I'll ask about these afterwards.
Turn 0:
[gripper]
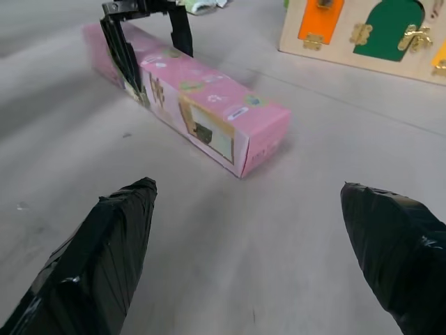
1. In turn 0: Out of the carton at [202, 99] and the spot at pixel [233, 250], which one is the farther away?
carton at [202, 99]
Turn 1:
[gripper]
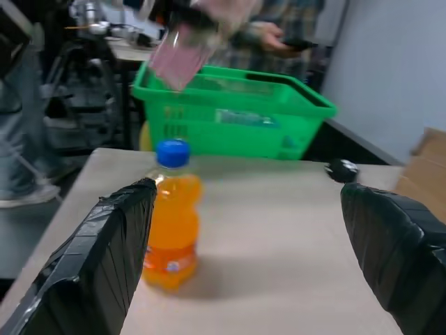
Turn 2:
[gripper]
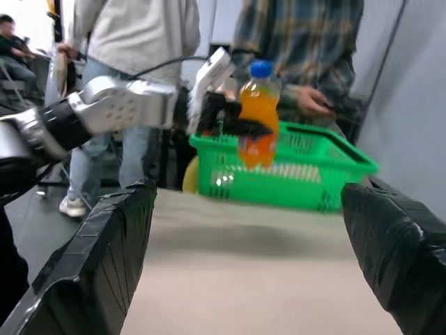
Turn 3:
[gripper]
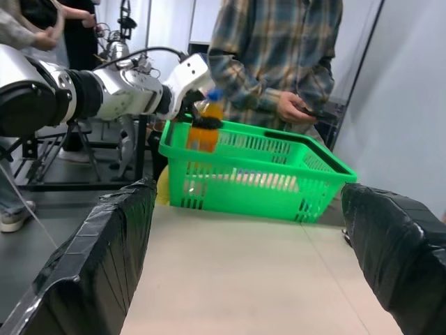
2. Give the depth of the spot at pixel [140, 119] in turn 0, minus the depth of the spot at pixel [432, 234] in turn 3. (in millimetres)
216
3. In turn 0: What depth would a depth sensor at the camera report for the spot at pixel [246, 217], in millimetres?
205
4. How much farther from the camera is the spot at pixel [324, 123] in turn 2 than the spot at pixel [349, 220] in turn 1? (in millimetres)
804
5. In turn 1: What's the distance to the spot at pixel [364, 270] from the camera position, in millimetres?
87
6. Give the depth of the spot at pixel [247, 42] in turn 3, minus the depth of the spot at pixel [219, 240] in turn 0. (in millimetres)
662
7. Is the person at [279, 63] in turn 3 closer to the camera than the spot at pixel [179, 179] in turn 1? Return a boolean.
false
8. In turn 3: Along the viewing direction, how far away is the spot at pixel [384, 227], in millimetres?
75
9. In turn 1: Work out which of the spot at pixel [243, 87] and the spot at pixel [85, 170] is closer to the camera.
spot at pixel [85, 170]
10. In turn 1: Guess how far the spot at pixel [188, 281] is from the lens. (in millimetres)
293
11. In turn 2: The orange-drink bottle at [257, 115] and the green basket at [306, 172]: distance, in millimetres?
237
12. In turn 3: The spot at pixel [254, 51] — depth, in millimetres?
858
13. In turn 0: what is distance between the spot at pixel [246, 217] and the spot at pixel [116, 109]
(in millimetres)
180
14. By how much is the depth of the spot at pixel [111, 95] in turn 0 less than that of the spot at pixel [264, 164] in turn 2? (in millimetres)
176
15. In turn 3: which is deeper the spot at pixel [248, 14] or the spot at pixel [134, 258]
spot at pixel [248, 14]
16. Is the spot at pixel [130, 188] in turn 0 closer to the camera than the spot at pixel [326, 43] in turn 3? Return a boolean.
true
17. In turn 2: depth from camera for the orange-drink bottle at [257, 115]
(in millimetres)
405
